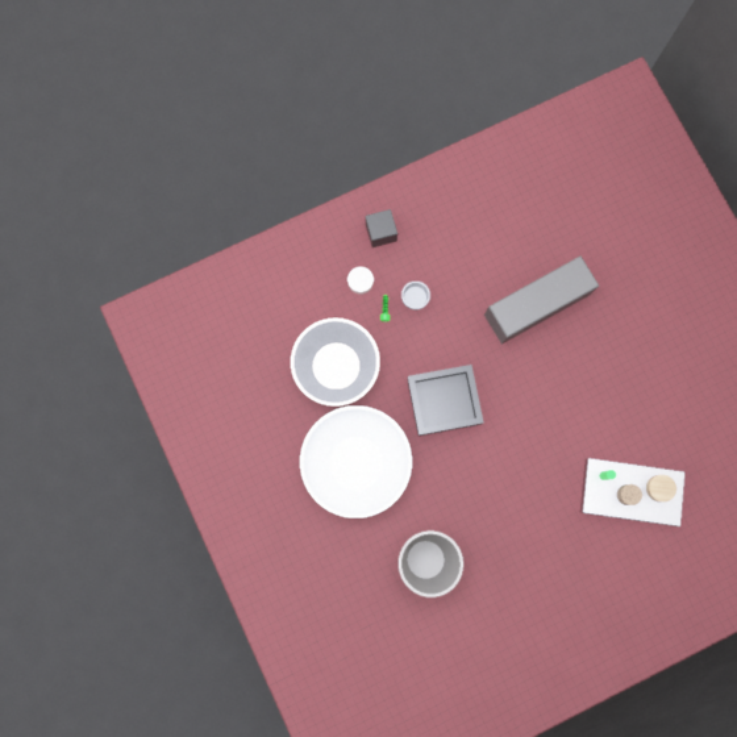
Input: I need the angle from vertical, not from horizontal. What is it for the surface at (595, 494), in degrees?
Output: 90°
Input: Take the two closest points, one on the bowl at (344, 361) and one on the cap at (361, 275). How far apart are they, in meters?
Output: 0.054 m
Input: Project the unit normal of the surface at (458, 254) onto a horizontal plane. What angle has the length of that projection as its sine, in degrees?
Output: 0°
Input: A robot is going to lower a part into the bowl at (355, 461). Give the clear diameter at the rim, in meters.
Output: 0.128 m
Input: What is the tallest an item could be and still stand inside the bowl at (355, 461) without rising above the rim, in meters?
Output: 0.045 m
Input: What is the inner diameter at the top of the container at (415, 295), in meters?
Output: 0.032 m
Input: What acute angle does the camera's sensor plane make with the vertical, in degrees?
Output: 81°
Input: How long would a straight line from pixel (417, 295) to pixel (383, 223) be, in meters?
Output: 0.103 m
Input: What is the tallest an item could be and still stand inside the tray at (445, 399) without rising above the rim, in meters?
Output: 0.017 m
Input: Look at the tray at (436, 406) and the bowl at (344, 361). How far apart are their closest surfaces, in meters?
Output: 0.041 m
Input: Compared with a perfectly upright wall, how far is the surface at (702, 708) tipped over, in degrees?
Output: 0°
